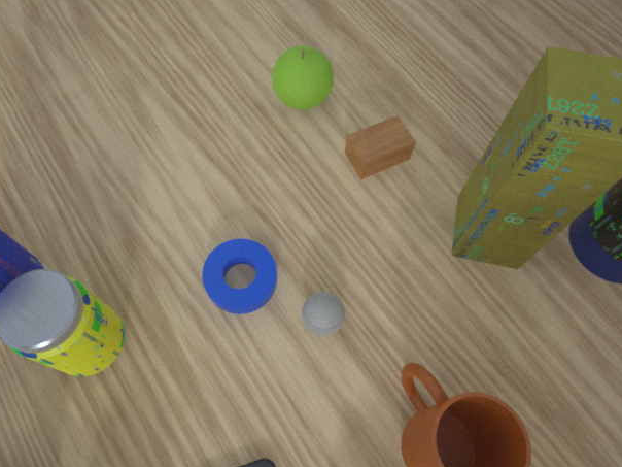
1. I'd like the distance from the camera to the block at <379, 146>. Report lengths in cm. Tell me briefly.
Around 52.3 cm.
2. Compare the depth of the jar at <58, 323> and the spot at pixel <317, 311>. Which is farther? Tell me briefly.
The farther one is the spot at pixel <317, 311>.
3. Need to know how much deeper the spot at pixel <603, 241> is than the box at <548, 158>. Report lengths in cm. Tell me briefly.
It's 12.8 cm deeper.
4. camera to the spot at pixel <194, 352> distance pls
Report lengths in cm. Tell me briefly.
That's 46.5 cm.
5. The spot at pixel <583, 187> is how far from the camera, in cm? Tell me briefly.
Depth: 36.2 cm.
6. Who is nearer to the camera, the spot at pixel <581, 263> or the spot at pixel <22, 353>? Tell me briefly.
The spot at pixel <22, 353>.
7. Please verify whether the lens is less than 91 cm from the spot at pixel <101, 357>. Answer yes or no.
yes
